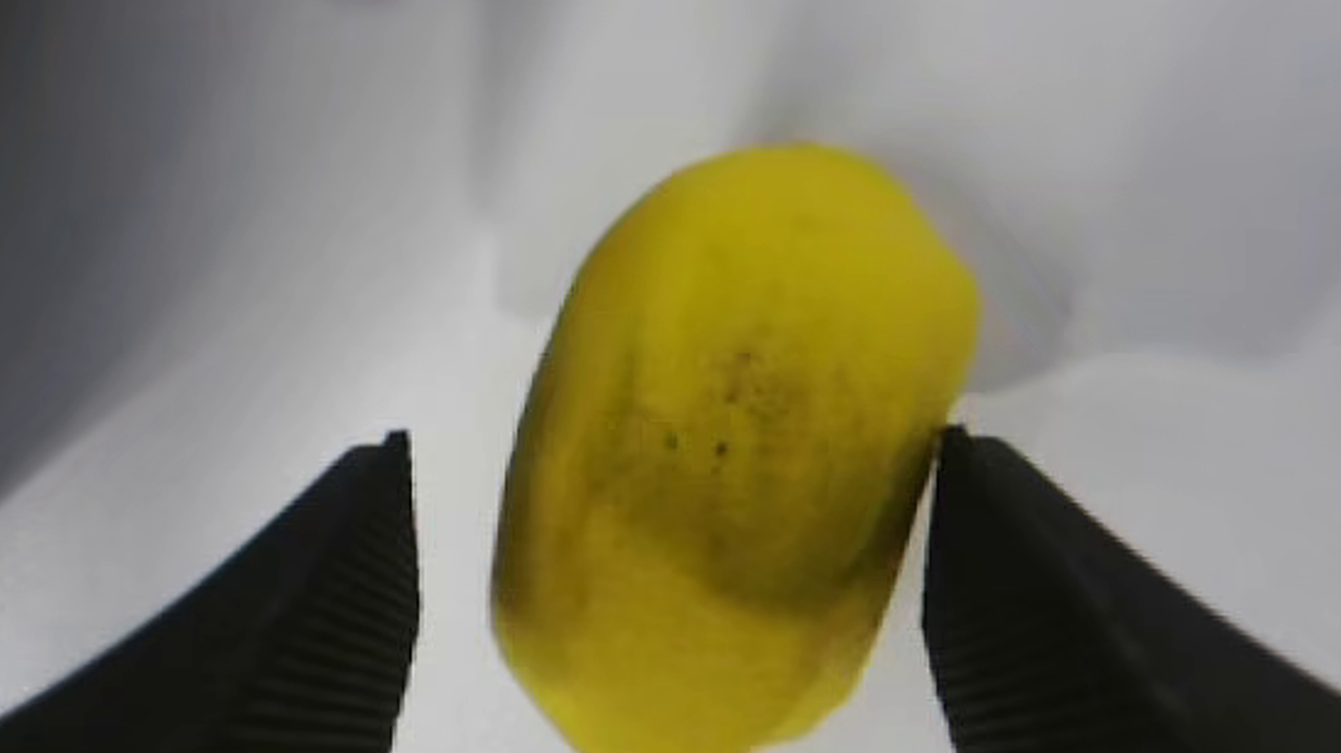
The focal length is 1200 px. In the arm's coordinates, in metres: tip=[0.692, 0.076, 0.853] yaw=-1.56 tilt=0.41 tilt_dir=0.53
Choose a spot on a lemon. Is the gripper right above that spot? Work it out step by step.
Lemon: pixel (736, 462)
Going straight down, the gripper lands at: (665, 521)
Offset right in the image ≈ 0.008 m
Offset up in the image ≈ 0.007 m
Image right, in the arm's axes = (cos(yaw), sin(yaw)) = (cos(-1.56), sin(-1.56)) = (0.011, -1.000)
Image up, in the arm's axes = (-sin(yaw), cos(yaw)) = (1.000, 0.011)
Move = offset right * image right + offset up * image up = 0.008 * (0.011, -1.000) + 0.007 * (1.000, 0.011) = (0.007, -0.008) m
New position = tip + move = (0.692, 0.076) + (0.007, -0.008) = (0.699, 0.068) m
Length of the move = sqrt(0.007^2 + (-0.008)^2) = 0.011 m
Lined up (within 0.02 m)? 0.011 < 0.02, so yes
